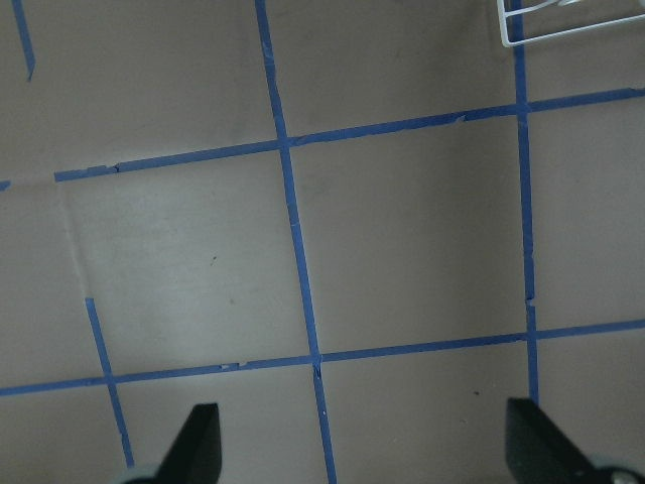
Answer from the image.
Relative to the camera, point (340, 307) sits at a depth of 51.6 centimeters.
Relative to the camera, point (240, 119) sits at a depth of 47.7 centimeters.
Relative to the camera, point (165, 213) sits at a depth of 50.4 centimeters.
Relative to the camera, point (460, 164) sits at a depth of 47.4 centimeters.
